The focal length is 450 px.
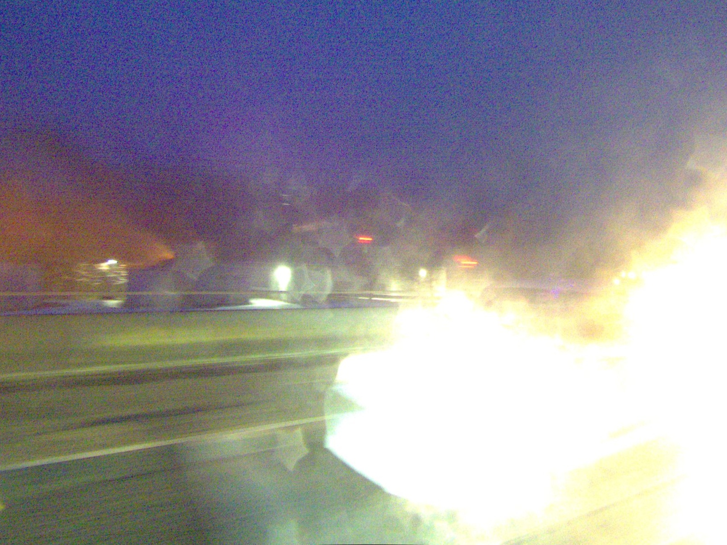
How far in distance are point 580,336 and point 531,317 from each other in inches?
44.4

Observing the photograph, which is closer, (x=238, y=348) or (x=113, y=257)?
(x=238, y=348)

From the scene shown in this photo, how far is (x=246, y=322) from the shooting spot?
778cm

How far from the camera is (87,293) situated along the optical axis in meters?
7.13

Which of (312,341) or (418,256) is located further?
(418,256)

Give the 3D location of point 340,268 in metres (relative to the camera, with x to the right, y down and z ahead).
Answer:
(-3.33, -0.51, 66.18)

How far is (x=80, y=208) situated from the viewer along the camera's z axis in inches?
1579

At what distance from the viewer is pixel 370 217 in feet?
53.7

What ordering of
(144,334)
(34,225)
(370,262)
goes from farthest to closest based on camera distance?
(34,225), (370,262), (144,334)

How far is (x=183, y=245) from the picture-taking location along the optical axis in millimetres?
44534

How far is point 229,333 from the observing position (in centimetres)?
766

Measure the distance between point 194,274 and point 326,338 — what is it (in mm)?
29007

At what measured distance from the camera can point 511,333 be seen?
15.2ft

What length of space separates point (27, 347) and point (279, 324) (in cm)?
362

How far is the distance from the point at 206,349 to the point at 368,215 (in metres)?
9.89

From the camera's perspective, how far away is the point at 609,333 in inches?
120

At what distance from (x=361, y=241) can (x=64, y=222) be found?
35.6m

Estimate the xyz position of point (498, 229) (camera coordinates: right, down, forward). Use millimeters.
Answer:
(6082, -1880, 19975)

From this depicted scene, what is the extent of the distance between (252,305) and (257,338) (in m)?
0.54

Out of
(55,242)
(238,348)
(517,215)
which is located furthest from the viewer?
(55,242)

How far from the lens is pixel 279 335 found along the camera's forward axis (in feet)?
26.3

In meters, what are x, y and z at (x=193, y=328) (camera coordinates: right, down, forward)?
(-2.75, 0.87, 7.33)

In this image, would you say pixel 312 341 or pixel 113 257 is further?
pixel 113 257
